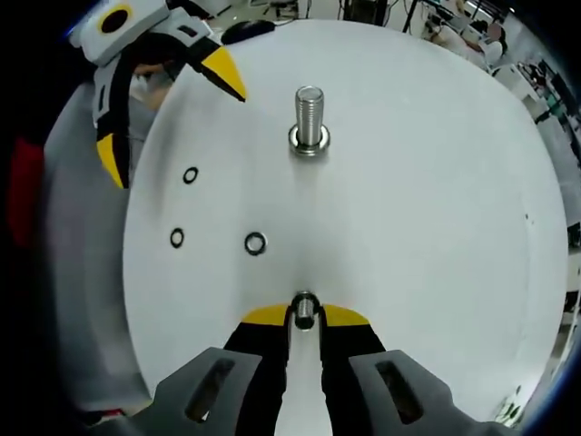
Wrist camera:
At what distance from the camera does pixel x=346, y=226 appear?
15.0 centimetres
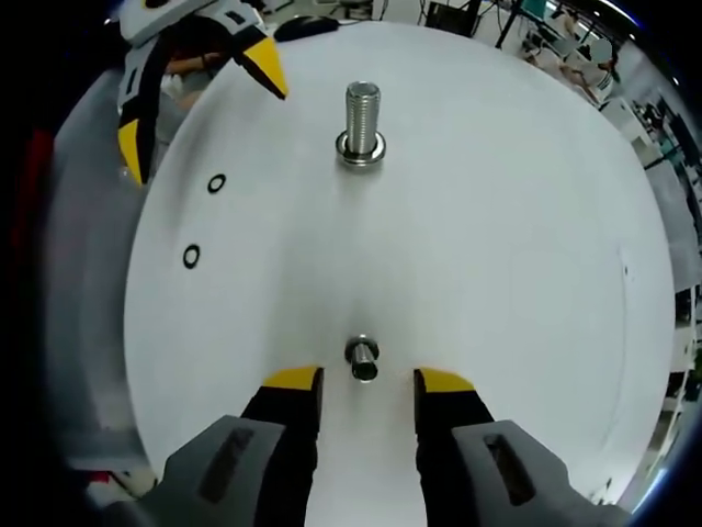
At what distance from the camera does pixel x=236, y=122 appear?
17.6 centimetres
